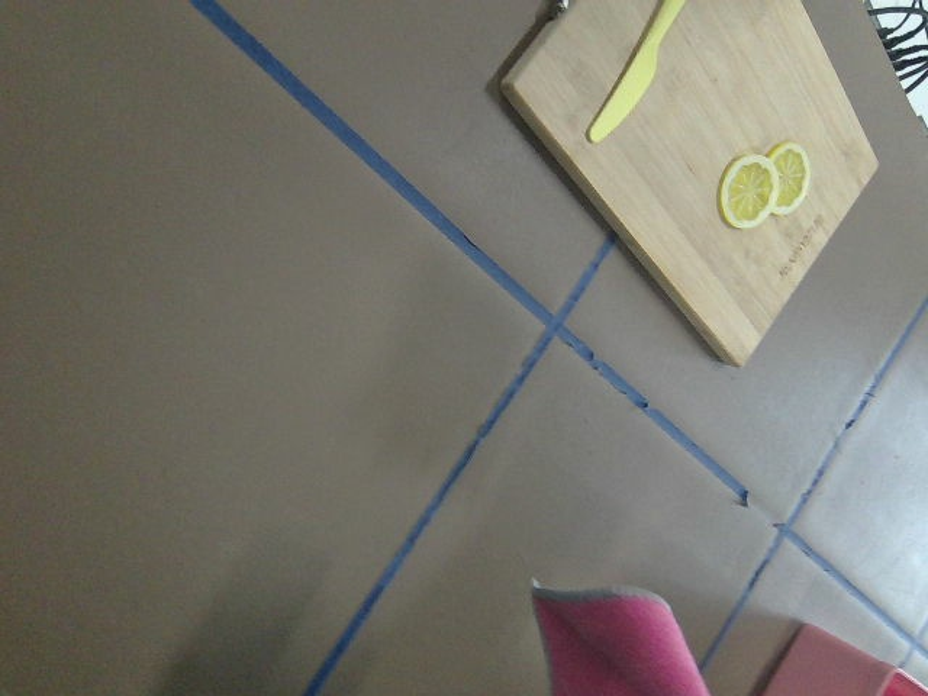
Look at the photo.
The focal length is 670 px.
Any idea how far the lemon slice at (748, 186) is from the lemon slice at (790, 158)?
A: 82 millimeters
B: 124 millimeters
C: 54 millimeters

C

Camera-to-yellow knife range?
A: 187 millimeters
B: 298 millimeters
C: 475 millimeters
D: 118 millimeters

C

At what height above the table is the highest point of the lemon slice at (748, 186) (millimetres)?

20 millimeters

